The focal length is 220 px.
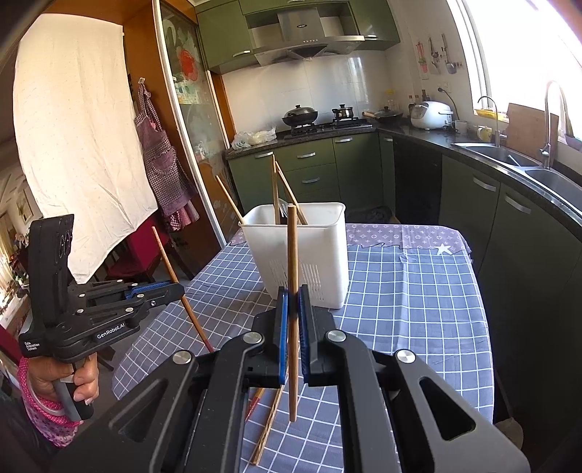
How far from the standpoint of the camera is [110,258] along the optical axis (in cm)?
166.6

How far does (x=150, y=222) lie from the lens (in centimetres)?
124.8

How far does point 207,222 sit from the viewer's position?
4.660 feet

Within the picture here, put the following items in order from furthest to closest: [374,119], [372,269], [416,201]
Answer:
[374,119] > [416,201] > [372,269]

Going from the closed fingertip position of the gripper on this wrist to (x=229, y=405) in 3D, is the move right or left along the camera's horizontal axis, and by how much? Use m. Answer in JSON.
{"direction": "left", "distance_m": 0.018}

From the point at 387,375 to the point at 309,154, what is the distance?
1802mm

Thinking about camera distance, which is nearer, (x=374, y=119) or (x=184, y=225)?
(x=184, y=225)

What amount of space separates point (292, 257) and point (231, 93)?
2359 mm

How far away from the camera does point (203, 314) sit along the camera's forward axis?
0.391m

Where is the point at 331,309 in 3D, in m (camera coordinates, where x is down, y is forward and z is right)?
(0.111, 0.342, 0.068)

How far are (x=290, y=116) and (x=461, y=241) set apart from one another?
5.565 feet

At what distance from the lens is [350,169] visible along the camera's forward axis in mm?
1761

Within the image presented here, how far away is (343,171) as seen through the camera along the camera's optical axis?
1.770 metres

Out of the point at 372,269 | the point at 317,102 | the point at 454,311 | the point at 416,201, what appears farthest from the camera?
the point at 317,102

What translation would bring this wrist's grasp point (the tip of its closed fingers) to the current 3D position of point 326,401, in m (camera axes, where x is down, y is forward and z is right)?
(0.158, 0.089, 0.044)

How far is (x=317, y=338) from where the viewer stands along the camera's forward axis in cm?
8.2

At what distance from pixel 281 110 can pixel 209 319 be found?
2.130 metres

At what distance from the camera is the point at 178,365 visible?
0.200 feet

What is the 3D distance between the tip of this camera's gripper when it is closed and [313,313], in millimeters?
33

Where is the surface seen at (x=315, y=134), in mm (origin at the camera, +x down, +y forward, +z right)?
(-850, 1649, 207)

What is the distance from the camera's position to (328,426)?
0.618 ft

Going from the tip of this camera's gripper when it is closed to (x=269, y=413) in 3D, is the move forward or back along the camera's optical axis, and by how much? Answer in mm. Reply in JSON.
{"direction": "forward", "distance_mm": 87}

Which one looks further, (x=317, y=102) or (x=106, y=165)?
(x=317, y=102)

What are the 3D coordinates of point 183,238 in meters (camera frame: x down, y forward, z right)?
(-0.010, 1.530, -0.779)

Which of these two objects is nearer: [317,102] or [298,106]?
[298,106]

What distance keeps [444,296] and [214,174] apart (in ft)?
5.089

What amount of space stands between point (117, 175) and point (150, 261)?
0.593 meters
